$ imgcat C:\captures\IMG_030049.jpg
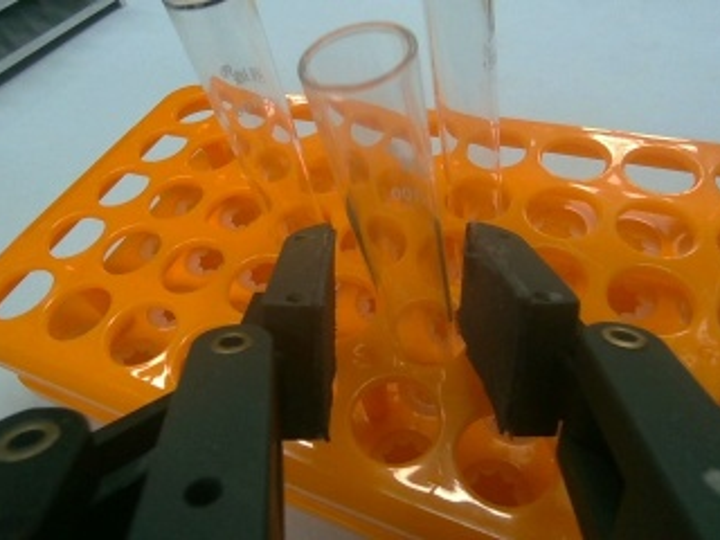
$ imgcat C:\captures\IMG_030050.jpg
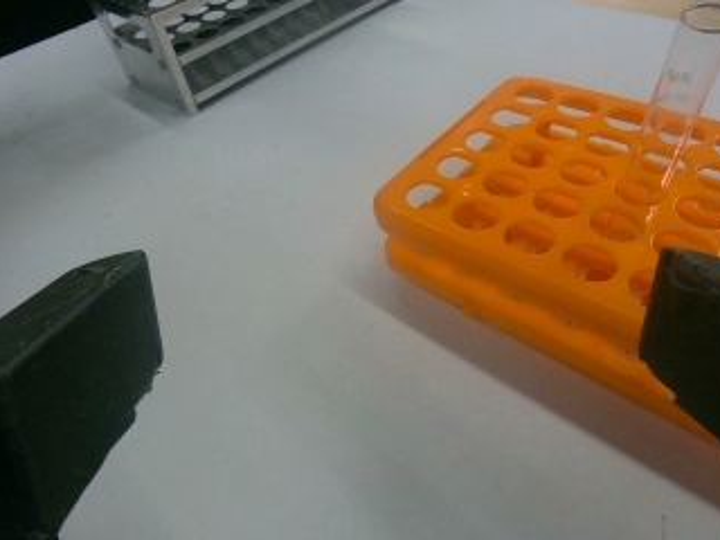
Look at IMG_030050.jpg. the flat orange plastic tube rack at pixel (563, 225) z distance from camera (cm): 17.6
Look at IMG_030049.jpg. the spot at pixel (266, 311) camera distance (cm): 7.5
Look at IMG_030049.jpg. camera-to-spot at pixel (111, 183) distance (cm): 16.4
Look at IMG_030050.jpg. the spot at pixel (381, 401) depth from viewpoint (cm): 19.3
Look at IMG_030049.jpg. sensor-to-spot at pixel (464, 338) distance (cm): 9.8
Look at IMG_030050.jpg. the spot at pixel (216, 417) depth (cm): 19.8
